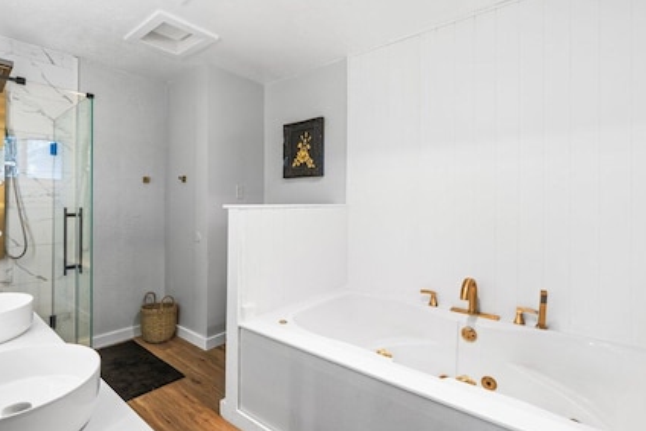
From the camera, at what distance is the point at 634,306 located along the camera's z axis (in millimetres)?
1990

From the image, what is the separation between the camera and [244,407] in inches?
78.0

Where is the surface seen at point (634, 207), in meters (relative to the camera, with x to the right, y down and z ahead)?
(1.43, -0.05, 1.97)

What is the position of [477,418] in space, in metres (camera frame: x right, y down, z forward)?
(0.50, 0.69, 1.36)

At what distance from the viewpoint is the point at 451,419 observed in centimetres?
141

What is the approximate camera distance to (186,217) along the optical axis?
2.97 metres

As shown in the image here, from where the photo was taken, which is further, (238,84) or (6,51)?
(238,84)

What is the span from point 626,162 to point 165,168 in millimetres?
3179

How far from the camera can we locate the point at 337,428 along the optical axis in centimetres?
167

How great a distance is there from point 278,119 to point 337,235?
1.27 meters

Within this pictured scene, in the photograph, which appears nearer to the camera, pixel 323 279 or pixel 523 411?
pixel 523 411

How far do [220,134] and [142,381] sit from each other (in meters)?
1.97

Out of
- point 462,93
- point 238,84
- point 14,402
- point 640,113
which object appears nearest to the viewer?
point 14,402

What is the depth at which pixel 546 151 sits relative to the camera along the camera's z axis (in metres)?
2.14

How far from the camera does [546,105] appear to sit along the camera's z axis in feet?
6.97

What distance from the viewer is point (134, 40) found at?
7.23ft

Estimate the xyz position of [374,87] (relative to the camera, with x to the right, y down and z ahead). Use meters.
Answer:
(0.34, -0.96, 2.66)

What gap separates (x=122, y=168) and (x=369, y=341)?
7.90ft

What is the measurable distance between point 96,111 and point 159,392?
219 cm

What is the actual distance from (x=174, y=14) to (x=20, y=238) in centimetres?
156

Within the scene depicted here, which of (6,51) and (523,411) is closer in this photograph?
(523,411)

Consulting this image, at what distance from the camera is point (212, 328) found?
2904mm

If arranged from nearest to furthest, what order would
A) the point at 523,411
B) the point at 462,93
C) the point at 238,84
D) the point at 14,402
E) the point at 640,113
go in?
the point at 14,402
the point at 523,411
the point at 640,113
the point at 462,93
the point at 238,84
